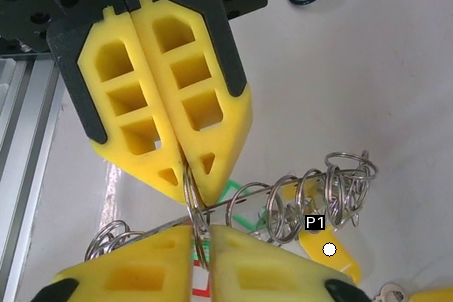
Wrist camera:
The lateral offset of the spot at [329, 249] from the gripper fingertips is 3.4 in to the right.
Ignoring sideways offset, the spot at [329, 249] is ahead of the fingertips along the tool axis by 3.9 in.
